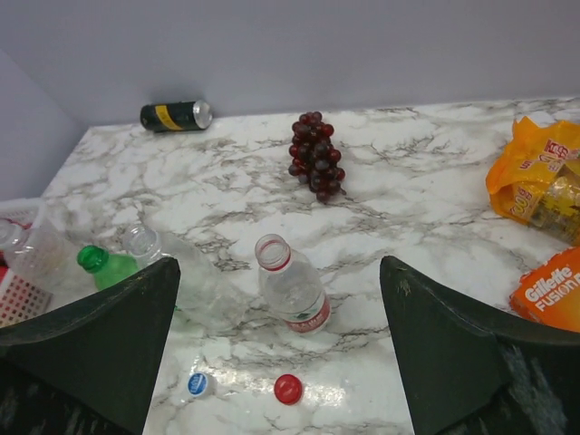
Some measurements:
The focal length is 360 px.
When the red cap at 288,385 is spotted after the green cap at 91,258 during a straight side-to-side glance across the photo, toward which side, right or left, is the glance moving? right
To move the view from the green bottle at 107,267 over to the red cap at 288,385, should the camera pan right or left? right
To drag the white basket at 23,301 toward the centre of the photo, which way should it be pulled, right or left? right
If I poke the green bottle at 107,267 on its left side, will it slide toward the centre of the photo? yes
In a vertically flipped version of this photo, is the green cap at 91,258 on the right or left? left
